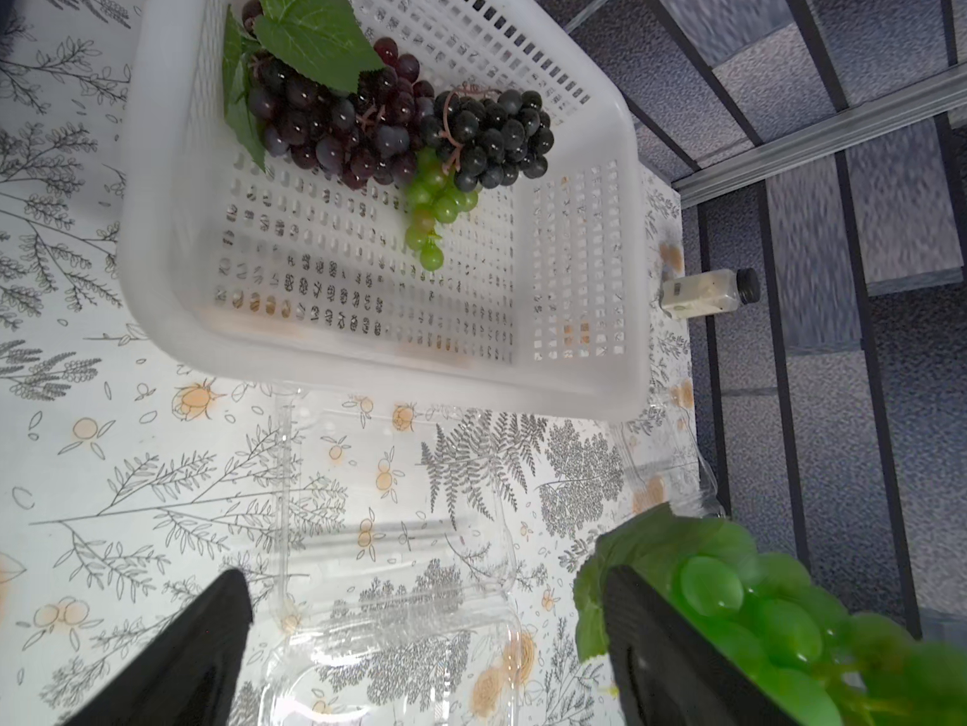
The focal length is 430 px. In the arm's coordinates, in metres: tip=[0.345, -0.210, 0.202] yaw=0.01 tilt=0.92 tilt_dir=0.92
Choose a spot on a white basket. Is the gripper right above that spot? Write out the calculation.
White basket: at (277, 286)
Where the gripper would land: (212, 500)
Offset right in the picture ≈ 0.025 m
Offset up in the picture ≈ 0.119 m
Picture right, in the arm's axes = (cos(yaw), sin(yaw)) = (cos(0.01), sin(0.01)) = (1.000, 0.010)
Picture up, in the arm's axes = (-sin(yaw), cos(yaw)) = (-0.010, 1.000)
Move = offset right * picture right + offset up * picture up = 0.025 * (1.000, 0.010) + 0.119 * (-0.010, 1.000) = (0.024, 0.119) m
Goal = tip + move = (0.345, -0.210) + (0.024, 0.119) = (0.369, -0.091) m
Distance to move = sqrt(0.024^2 + 0.119^2) = 0.121 m
Lined up (within 0.02 m)? 0.121 >= 0.02, so no
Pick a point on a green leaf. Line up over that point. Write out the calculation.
Green leaf: at (307, 27)
Where the gripper would land: (212, 500)
Offset right in the picture ≈ 0.011 m
Offset up in the picture ≈ 0.240 m
Picture right, in the arm's axes = (cos(yaw), sin(yaw)) = (cos(0.01), sin(0.01)) = (1.000, 0.010)
Picture up, in the arm's axes = (-sin(yaw), cos(yaw)) = (-0.010, 1.000)
Move = offset right * picture right + offset up * picture up = 0.011 * (1.000, 0.010) + 0.240 * (-0.010, 1.000) = (0.009, 0.240) m
Goal = tip + move = (0.345, -0.210) + (0.009, 0.240) = (0.354, 0.030) m
Distance to move = sqrt(0.009^2 + 0.240^2) = 0.240 m
Lined up to begin with (within 0.02 m)? 0.240 >= 0.02, so no
